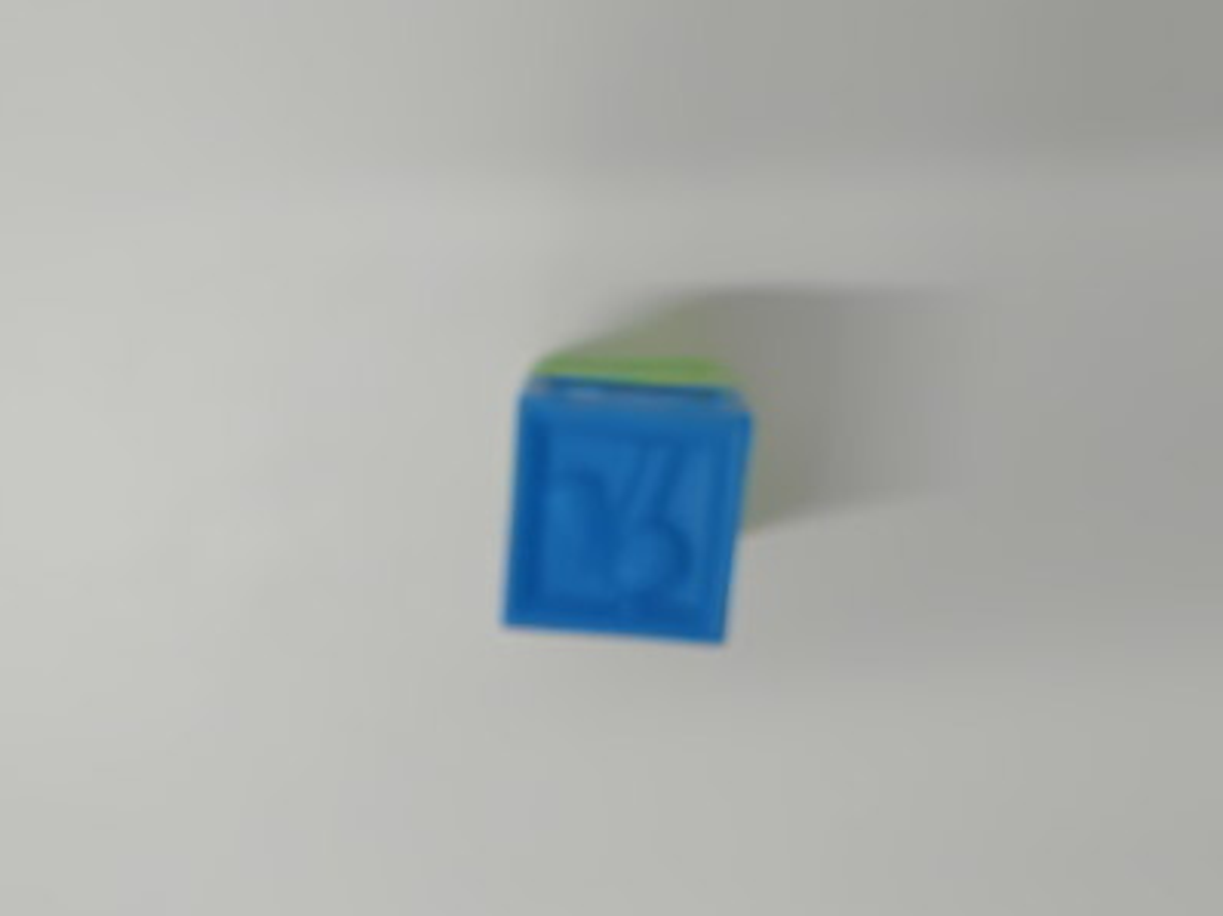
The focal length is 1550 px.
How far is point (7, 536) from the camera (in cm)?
46.9
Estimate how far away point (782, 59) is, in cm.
42.9
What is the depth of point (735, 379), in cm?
45.3
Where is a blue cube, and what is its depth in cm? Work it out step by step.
Pixel: (628, 465)
Endpoints: (513, 498), (740, 516)
Span in pixels = √((740 - 513)² + (516 - 498)²) = 228 px
True span ≈ 5.2 cm
Distance = focal length × true span / span in pixels = 1550 × 5.2 / 228 = 35.4 cm
